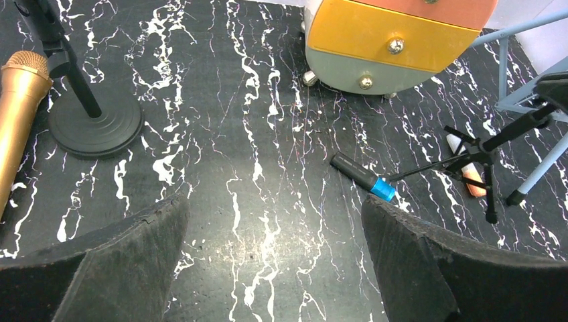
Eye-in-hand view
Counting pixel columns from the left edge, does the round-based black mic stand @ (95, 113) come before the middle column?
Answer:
yes
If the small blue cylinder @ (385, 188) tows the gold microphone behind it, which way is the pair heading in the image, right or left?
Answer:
right
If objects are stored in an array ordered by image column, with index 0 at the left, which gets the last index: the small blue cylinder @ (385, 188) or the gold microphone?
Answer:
the small blue cylinder
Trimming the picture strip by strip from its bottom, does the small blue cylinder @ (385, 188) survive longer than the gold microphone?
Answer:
no
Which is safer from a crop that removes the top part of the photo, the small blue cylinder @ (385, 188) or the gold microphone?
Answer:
the small blue cylinder
